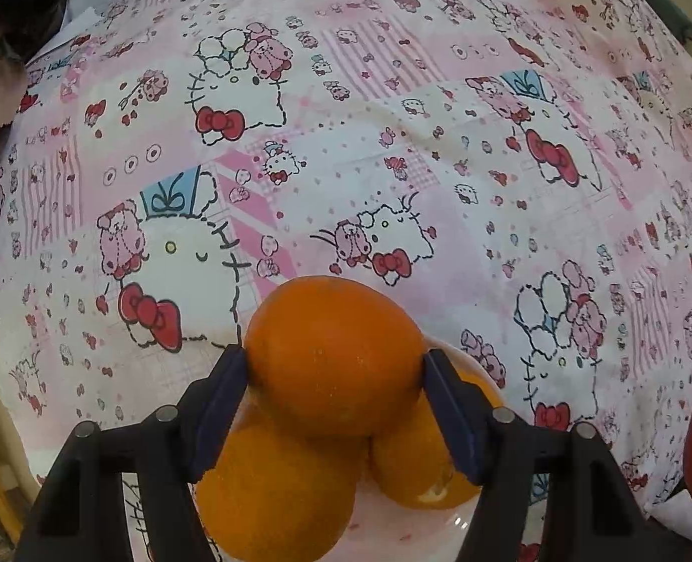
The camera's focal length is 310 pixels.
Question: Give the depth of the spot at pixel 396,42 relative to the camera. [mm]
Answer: It's about 218 mm away.

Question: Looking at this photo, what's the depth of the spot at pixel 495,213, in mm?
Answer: That's 205 mm.

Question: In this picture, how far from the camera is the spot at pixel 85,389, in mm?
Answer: 159 mm from the camera.

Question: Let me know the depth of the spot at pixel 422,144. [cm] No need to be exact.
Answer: About 21 cm from the camera.

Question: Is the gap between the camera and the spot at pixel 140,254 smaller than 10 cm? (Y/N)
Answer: N

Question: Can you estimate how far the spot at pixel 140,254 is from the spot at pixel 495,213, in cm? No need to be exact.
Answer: Best guess: 26 cm.

